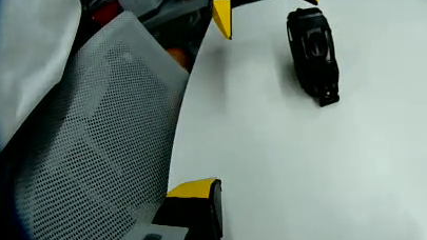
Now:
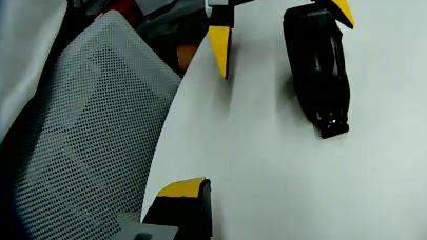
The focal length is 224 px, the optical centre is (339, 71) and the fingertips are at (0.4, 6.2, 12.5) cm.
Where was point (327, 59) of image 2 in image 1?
[323, 47]
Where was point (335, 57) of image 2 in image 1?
[328, 46]
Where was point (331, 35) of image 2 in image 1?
[325, 30]
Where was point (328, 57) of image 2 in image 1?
[323, 46]
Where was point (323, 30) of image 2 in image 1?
[319, 26]
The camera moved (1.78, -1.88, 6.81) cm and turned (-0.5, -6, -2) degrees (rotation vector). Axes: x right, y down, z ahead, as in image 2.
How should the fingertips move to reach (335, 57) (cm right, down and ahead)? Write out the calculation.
Same point in image 1: (328, 46)
Lens distortion: small
Corrected for the turn = (328, 46) rotated by (0.5, 6, 2) degrees = (352, 44)
Disparity in x = 352 - 335 = 17 px
Pixels from centre = 352 - 339 = 13 px
Depth = (focal length × move right - pixels from centre × move ahead) / disparity = (224 × 1.78 - 13 × 6.81) / 17 = (398.72 - 88.53) / 17 = 310.19 / 17 = 18.2 cm
Right of the camera = (x - centre x) × depth / focal length = (335 - 339) × 18.2 / 224 = -0.3 cm
Down from the camera = (y - centre y) × depth / focal length = (57 - 71) × 18.2 / 224 = -1.1 cm
From the fingertips = (right, down, depth) - fingertips = (-0.3, -1.1, 18.2) - (0.4, 6.2, 12.5) = (-0.7, -7.3, 5.7) cm
Is that point where the fingertips would close? no
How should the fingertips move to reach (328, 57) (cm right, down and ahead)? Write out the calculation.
Same point in image 1: (323, 46)
Lens distortion: small
Corrected for the turn = (323, 46) rotated by (0.5, 6, 2) degrees = (347, 44)
Disparity in x = 347 - 328 = 19 px
Pixels from centre = 347 - 339 = 8 px
Depth = (focal length × move right - pixels from centre × move ahead) / disparity = (224 × 1.78 - 8 × 6.81) / 19 = (398.72 - 54.48) / 19 = 344.24 / 19 = 18.1 cm
Right of the camera = (x - centre x) × depth / focal length = (328 - 339) × 18.1 / 224 = -0.9 cm
Down from the camera = (y - centre y) × depth / focal length = (57 - 71) × 18.1 / 224 = -1.1 cm
From the fingertips = (right, down, depth) - fingertips = (-0.9, -1.1, 18.1) - (0.4, 6.2, 12.5) = (-1.3, -7.3, 5.6) cm
Is that point where the fingertips would close? no
